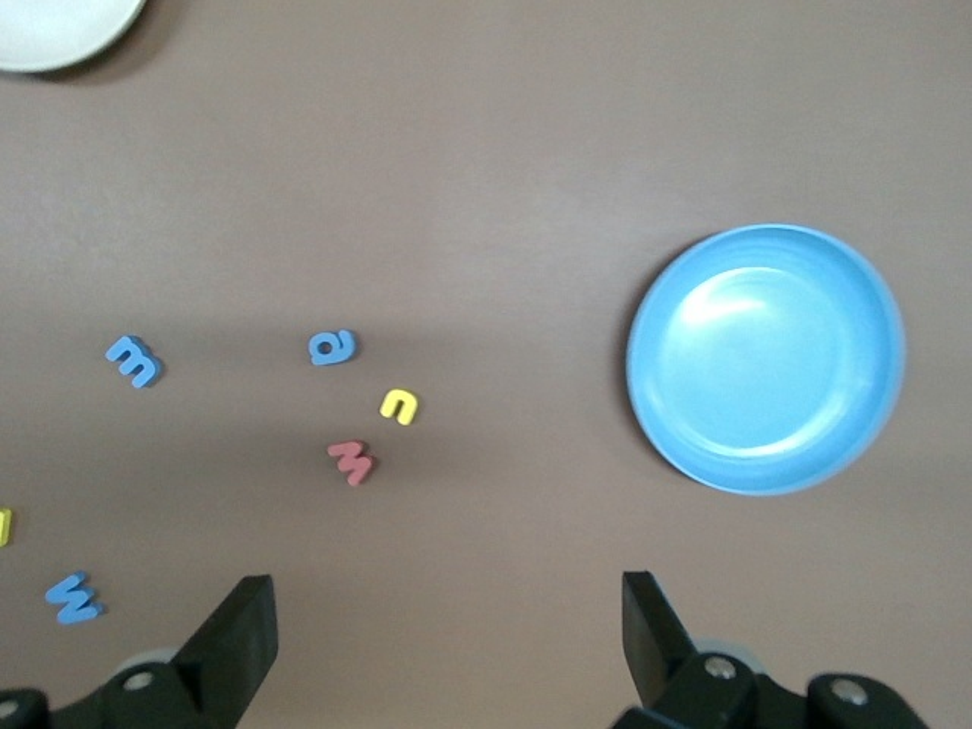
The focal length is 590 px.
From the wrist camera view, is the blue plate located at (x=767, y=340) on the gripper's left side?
No.
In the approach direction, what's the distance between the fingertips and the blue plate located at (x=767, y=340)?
279 mm.
